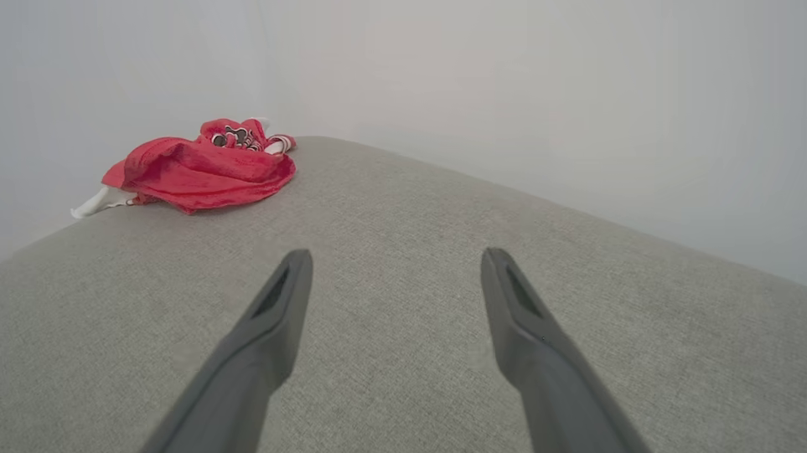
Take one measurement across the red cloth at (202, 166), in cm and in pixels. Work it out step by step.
Physical size ≈ 18.1 cm
Endpoints: (106, 184), (271, 154)
Apparent size = sqrt((271 - 106)^2 + (184 - 154)^2) = 168 px
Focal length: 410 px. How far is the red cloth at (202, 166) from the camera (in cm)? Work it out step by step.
Depth = focal length * physical size / apparent size = 410 * 18.1 / 168 = 44.2 cm
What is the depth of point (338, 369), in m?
0.257
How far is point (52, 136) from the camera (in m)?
0.750
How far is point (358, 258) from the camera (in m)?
0.347
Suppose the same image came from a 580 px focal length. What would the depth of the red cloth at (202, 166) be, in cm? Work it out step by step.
Depth = focal length * physical size / apparent size = 580 * 18.1 / 168 = 62.5 cm
